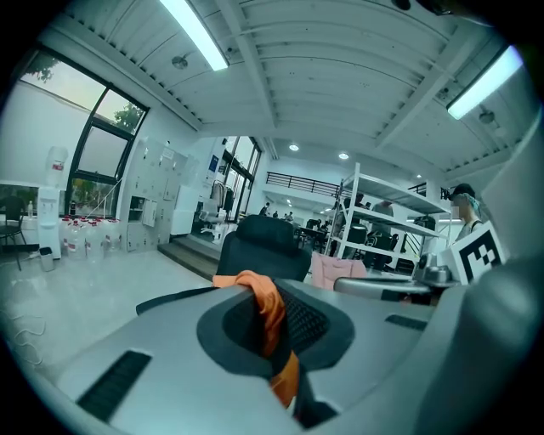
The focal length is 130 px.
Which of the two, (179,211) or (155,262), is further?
(179,211)

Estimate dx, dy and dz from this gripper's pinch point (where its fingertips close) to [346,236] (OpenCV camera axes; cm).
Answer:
(86.6, 17.4, 125.5)

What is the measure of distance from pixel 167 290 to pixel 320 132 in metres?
3.327

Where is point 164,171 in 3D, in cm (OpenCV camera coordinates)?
(-183.4, -79.2, 175.8)

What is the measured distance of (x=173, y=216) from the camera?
214.8 centimetres

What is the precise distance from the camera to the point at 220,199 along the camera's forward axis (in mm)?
3749

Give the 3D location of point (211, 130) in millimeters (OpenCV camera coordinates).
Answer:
(-1401, -2027, 2495)

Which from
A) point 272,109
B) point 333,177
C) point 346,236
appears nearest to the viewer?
point 346,236

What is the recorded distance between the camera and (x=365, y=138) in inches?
70.76

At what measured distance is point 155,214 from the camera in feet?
5.866

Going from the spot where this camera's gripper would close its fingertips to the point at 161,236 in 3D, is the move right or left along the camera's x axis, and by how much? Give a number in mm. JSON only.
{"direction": "left", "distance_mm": 2066}

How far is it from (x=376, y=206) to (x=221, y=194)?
156.72 inches

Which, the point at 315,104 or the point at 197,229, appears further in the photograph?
the point at 197,229

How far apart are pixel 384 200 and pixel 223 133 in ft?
11.486

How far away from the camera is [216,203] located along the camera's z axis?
3.304 meters

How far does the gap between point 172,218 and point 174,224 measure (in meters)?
0.132

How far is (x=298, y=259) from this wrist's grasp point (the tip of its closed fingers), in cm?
58.7

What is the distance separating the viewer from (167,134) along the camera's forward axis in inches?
75.41

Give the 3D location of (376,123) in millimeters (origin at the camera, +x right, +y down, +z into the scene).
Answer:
(1664, -1480, 1406)

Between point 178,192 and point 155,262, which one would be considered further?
point 178,192

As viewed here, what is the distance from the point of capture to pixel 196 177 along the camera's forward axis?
2.966 m

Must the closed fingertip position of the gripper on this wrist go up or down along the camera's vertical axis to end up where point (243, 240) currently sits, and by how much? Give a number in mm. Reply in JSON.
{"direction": "down", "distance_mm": 82}

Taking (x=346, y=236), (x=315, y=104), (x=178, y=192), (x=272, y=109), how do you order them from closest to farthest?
(x=346, y=236), (x=315, y=104), (x=272, y=109), (x=178, y=192)

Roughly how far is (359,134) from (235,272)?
9.171ft

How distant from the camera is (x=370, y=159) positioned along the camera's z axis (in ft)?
14.528

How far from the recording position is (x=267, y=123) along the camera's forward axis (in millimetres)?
2182

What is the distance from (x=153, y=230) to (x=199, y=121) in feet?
8.510
